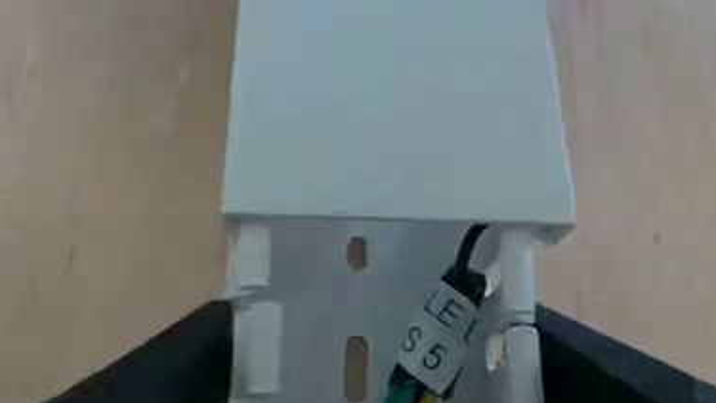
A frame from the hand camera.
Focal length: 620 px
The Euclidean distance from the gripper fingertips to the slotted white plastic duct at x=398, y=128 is 3.8 centimetres.
